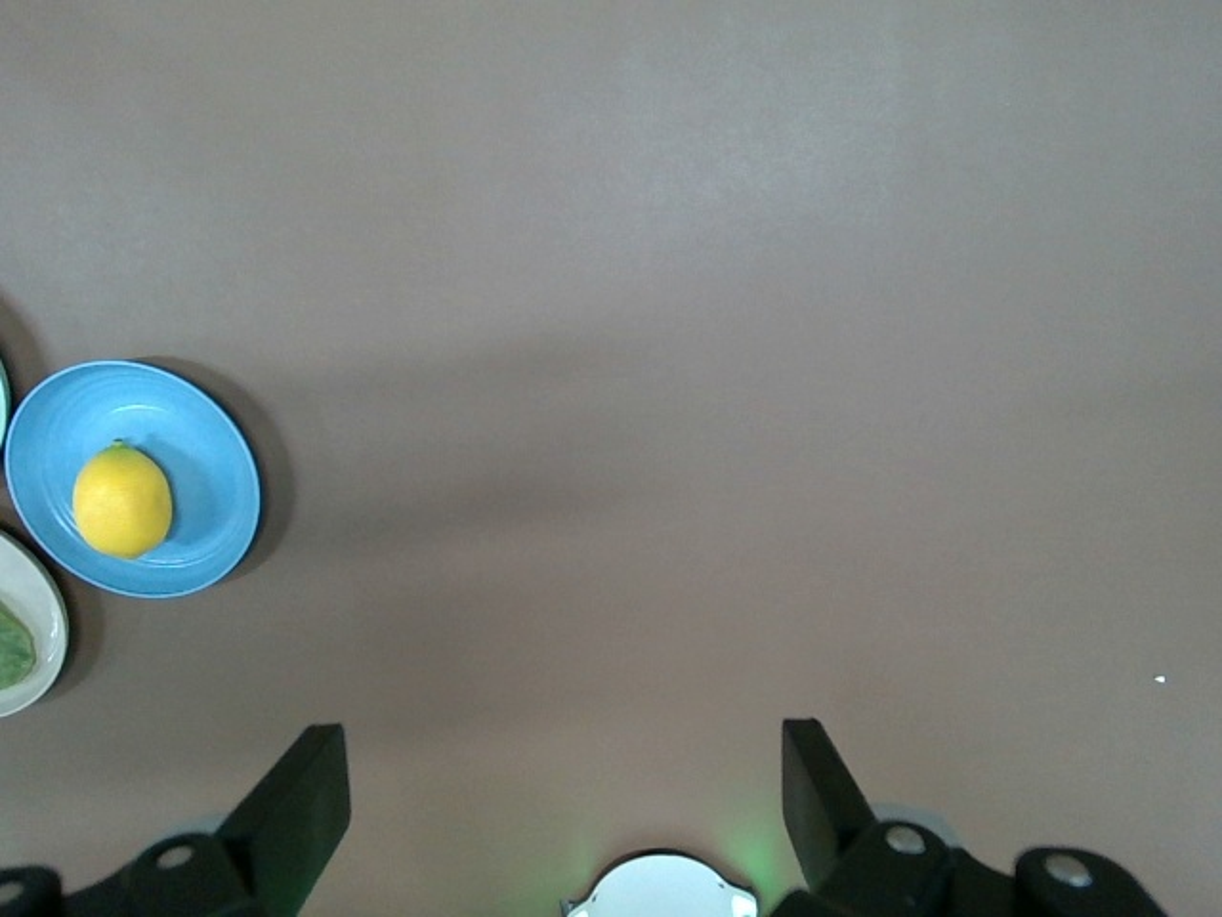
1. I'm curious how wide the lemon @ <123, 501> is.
76 mm
